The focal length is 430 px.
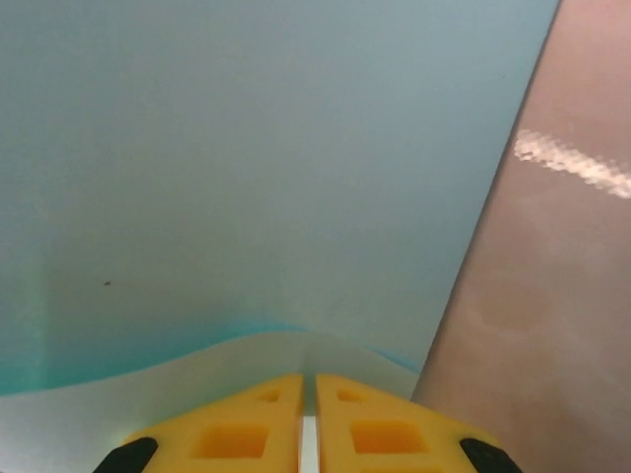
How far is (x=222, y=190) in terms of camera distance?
97mm

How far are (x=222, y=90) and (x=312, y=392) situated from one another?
0.234 feet

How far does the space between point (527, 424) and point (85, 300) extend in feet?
0.31

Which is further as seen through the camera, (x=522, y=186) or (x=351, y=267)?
(x=351, y=267)

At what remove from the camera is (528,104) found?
7.5cm

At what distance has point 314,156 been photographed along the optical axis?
96mm

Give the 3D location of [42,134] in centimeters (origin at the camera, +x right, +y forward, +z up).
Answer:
(-6.0, 9.1, 2.2)

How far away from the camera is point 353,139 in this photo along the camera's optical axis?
9.4cm

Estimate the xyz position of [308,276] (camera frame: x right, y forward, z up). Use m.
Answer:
(-0.002, 0.100, -0.010)

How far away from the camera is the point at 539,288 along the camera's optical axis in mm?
76

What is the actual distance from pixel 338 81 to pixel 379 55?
10 millimetres

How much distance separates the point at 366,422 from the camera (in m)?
0.07

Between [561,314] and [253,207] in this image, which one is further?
[253,207]

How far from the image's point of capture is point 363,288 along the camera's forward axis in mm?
98

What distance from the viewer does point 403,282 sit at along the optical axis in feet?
0.31

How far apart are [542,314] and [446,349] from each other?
0.069ft

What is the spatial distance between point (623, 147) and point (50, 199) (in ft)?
0.36

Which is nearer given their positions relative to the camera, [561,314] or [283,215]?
[561,314]

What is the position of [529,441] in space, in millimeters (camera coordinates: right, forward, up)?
(40, 79, -38)

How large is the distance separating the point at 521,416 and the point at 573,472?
0.01 metres

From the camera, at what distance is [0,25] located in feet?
0.28
